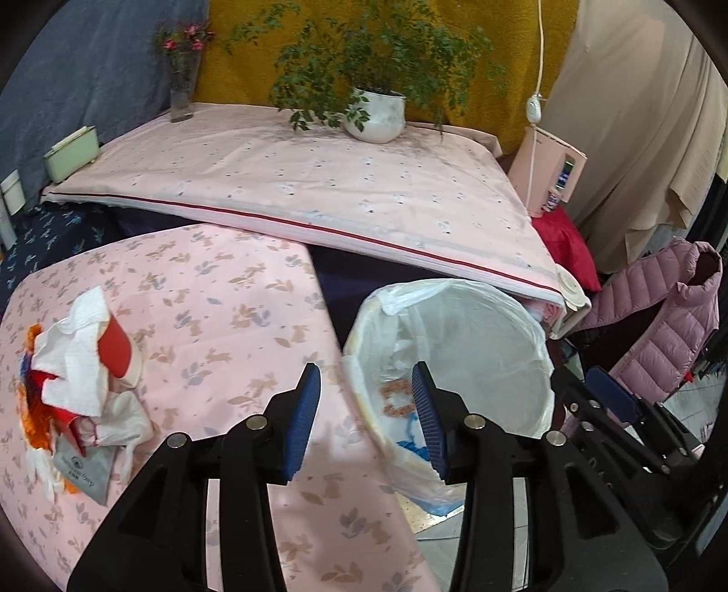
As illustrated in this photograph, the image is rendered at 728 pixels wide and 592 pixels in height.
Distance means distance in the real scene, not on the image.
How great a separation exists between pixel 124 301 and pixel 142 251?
0.10 m

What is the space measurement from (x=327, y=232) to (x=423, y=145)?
1.700 feet

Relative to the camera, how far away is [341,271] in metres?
0.42

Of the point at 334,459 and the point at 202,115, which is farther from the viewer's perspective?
the point at 202,115

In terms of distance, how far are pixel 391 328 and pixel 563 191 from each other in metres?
0.63

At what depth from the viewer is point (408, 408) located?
45.6 centimetres

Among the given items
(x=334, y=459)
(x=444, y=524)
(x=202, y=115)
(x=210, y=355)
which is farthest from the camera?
(x=202, y=115)

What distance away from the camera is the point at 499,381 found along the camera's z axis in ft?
1.20

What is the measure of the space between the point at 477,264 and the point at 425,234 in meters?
0.09

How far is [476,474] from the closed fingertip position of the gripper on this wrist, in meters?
0.08

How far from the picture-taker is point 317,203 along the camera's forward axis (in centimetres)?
39.2

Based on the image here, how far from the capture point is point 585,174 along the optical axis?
718 mm

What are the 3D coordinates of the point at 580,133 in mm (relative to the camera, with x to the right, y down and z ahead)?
(706, -530, 595)

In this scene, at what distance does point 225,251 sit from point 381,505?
0.36m

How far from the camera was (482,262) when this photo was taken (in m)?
0.37

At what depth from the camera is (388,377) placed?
1.550ft

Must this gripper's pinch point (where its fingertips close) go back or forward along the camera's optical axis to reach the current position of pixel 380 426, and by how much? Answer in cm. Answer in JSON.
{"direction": "forward", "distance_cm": 9.0}

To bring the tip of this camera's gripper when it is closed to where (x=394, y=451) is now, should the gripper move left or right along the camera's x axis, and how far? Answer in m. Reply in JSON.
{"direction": "right", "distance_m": 0.024}

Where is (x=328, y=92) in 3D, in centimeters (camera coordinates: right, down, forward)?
(-8.4, -46.9, 52.2)

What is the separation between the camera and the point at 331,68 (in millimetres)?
512

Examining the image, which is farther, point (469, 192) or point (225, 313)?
point (469, 192)

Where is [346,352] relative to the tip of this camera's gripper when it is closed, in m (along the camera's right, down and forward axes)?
(-0.017, 0.021, 0.137)

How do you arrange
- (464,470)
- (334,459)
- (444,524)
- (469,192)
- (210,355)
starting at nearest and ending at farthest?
(464,470), (334,459), (210,355), (444,524), (469,192)

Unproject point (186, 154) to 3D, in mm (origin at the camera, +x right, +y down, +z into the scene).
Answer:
(-416, -328, 494)

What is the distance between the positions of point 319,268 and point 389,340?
0.15 meters

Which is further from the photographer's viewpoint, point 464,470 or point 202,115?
point 202,115

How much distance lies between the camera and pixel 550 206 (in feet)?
2.35
